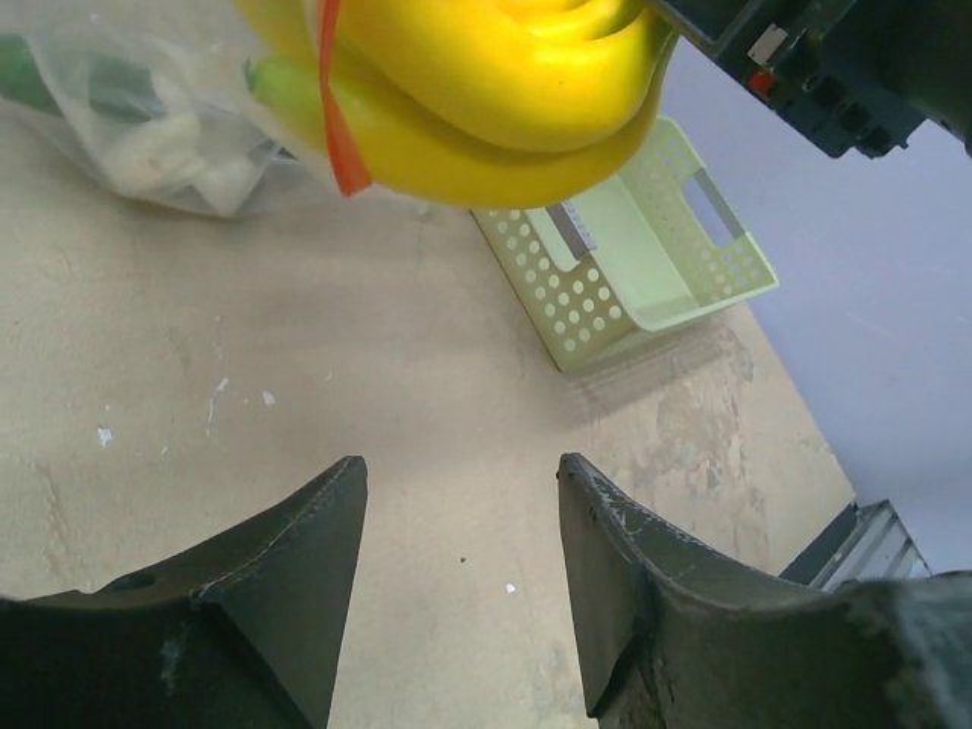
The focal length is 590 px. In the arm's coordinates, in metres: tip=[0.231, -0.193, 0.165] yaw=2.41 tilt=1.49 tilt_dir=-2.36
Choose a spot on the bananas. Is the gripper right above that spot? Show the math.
Bananas: pixel (486, 91)
Going straight down, the gripper lands at: (261, 603)
Gap right in the image ~ -0.020 m, ignoring height (the point only appears right of the landing spot because of the viewpoint)
Gap up in the image ~ 0.099 m
Image right, in the arm's axes = (cos(yaw), sin(yaw)) = (cos(2.41), sin(2.41)) = (-0.744, 0.668)
Image up, in the arm's axes = (-sin(yaw), cos(yaw)) = (-0.668, -0.744)
Move = gap right * image right + gap up * image up = -0.020 * (-0.744, 0.668) + 0.099 * (-0.668, -0.744) = (-0.051, -0.087) m
Target = tip + move = (0.231, -0.193) + (-0.051, -0.087) = (0.180, -0.280) m
Length of the move = sqrt((-0.051)**2 + (-0.087)**2) = 0.101 m
Lined up (within 0.02 m)? 0.101 >= 0.02, so no
